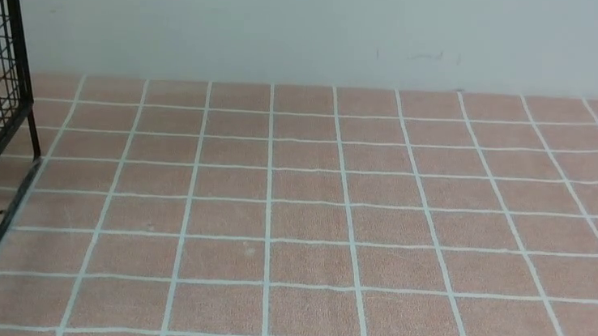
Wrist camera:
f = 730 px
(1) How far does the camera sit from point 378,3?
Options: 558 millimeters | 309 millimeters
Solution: 558 millimeters
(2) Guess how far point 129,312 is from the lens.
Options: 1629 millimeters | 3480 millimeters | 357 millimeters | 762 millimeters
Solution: 357 millimeters
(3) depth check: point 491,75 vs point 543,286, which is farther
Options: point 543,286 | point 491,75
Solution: point 491,75
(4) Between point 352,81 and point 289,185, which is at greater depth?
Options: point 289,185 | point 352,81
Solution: point 352,81
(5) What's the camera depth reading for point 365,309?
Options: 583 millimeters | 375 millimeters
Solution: 375 millimeters
